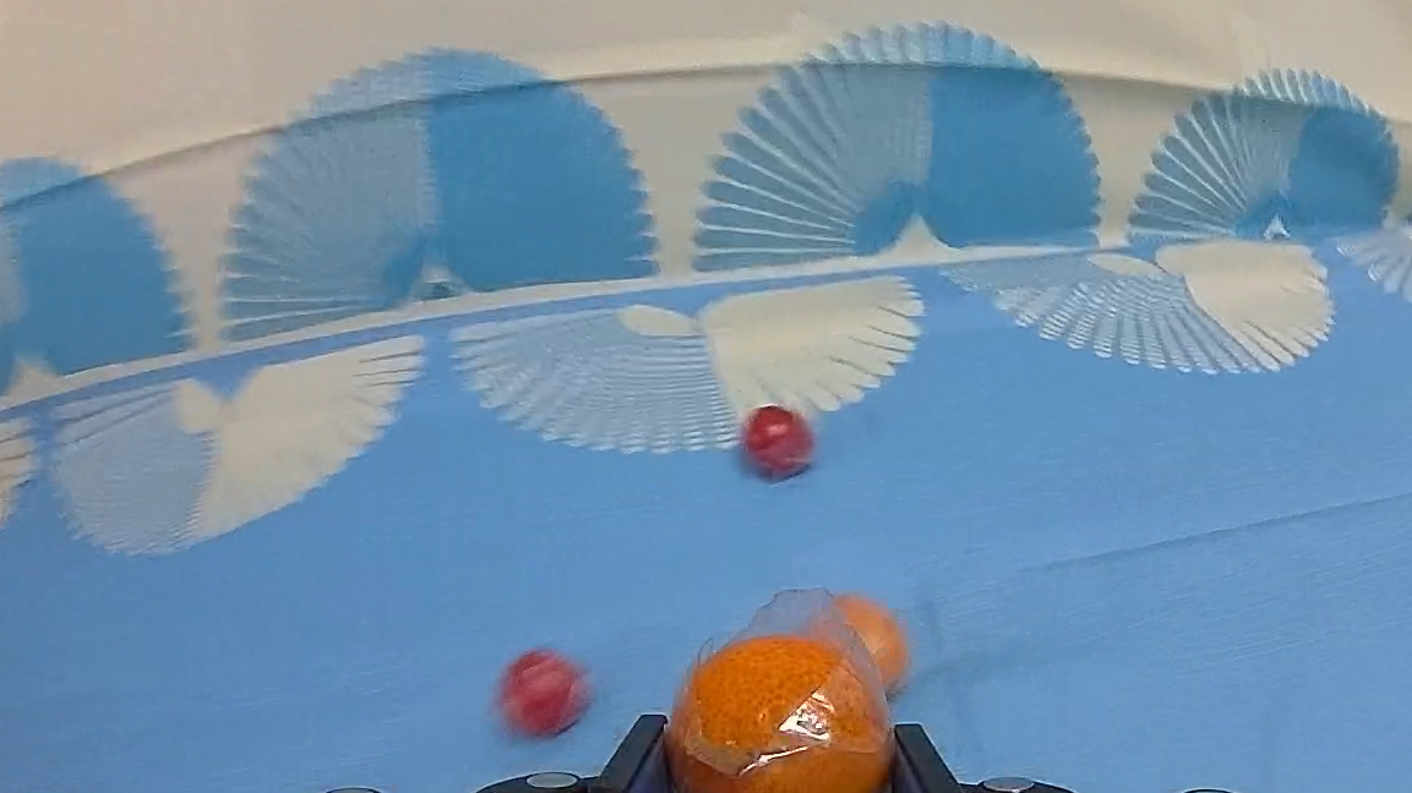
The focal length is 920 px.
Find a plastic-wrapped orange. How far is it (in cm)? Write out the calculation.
Location: (779, 749)
Edges: (679, 788), (886, 705)
Size in the image = √((886 − 679)² + (788 − 705)²) = 223 px
Actual size ≈ 3.1 cm
Depth = focal length × actual size ÷ size in the image = 920 × 3.1 ÷ 223 = 12.8 cm
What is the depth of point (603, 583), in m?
0.373
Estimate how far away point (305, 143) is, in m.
0.449
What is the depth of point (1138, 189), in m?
0.569
